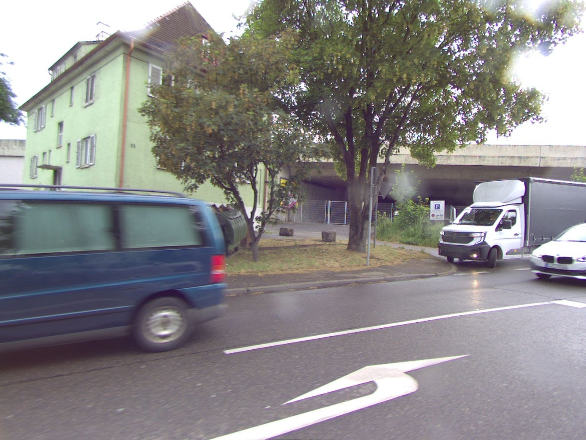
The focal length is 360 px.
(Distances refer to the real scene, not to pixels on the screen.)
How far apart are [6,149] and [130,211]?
46.9m

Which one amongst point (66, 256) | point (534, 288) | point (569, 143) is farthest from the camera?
point (569, 143)

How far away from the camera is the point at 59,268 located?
380 cm

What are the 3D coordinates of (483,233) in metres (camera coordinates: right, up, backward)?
(6.78, -0.44, -12.77)

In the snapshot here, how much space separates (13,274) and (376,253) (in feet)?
37.5

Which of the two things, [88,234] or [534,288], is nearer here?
[88,234]

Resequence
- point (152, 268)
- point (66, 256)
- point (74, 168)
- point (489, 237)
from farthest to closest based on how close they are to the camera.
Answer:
point (74, 168)
point (489, 237)
point (152, 268)
point (66, 256)

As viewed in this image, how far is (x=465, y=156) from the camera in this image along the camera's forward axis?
31392 millimetres

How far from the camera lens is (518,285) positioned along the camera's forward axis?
27.7 ft

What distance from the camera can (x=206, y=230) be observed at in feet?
15.3

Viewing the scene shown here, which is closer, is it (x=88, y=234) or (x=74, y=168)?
(x=88, y=234)

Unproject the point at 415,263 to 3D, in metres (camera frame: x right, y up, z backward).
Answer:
(4.11, -1.39, -12.10)

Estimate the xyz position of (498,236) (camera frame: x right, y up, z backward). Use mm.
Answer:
(7451, -581, -13070)

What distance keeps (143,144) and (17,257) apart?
13.0 metres

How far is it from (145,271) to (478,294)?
647cm

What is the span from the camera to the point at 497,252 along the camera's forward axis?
13.2m

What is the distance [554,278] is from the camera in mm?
9618

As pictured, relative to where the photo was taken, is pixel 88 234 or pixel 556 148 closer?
pixel 88 234

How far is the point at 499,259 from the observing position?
1401cm

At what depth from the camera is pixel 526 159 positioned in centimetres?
3047

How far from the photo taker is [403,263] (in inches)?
467

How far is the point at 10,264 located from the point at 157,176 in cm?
1308

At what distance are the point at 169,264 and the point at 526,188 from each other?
13875 millimetres
